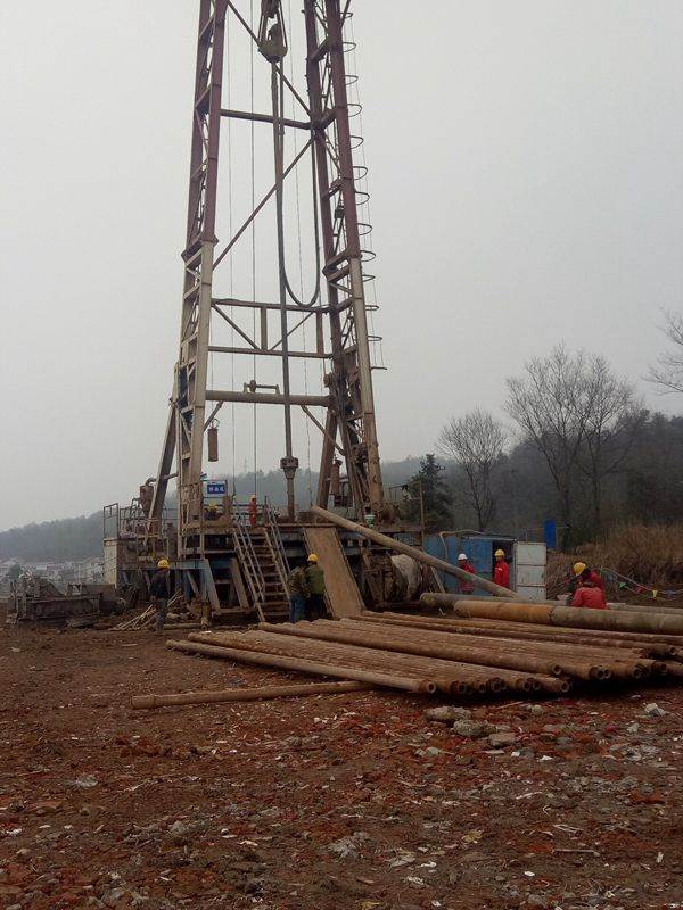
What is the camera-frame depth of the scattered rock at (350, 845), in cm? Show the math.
Edges: (330, 851), (367, 836)
True size parallel to the image plane: about 22.2 cm
Apparent size = sqrt((367 - 330)^2 + (851 - 836)^2) = 40 px
Focal length: about 880 px
Distance from the camera = focal length * true size / apparent size = 880 * 22.2 / 40 = 488.4 cm
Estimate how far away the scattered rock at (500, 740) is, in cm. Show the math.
Edges: (488, 740), (516, 740)
True size parallel to the image plane: about 22.3 cm
Apparent size = 516 - 488 = 28 px
Distance from the camera = focal length * true size / apparent size = 880 * 22.3 / 28 = 700.9 cm
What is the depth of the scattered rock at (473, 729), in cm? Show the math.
Edges: (452, 725), (492, 733)
True size parallel to the image plane: about 32.9 cm
Apparent size = sqrt((492 - 452)^2 + (733 - 725)^2) = 41 px
Distance from the camera = focal length * true size / apparent size = 880 * 32.9 / 41 = 706.1 cm
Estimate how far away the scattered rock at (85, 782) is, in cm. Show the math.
Edges: (71, 781), (97, 783)
True size parallel to the image plane: about 19.6 cm
Apparent size = sqrt((97 - 71)^2 + (783 - 781)^2) = 26 px
Distance from the camera = focal length * true size / apparent size = 880 * 19.6 / 26 = 663.4 cm
